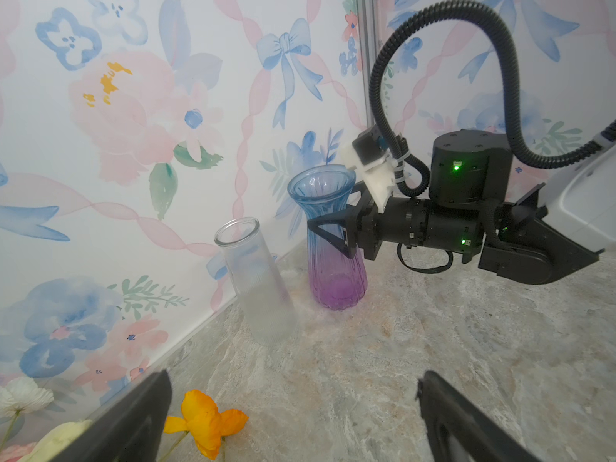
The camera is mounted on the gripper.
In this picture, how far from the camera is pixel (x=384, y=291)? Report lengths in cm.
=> 48.2 cm
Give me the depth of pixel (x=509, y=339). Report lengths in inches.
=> 14.6 in
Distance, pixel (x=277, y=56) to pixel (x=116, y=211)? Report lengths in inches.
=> 16.0 in
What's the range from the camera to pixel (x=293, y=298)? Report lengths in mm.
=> 517 mm
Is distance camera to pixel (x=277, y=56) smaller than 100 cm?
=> yes
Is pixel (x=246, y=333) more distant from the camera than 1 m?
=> no
